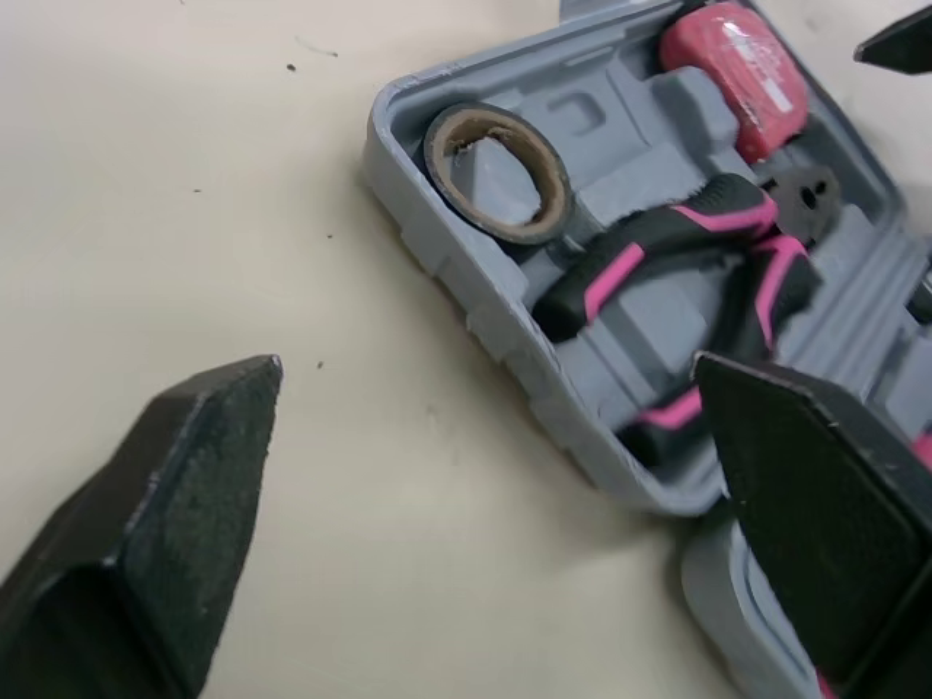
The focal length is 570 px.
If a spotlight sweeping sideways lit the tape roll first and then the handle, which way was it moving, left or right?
Right.

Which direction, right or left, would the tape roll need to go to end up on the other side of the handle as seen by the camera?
Right.

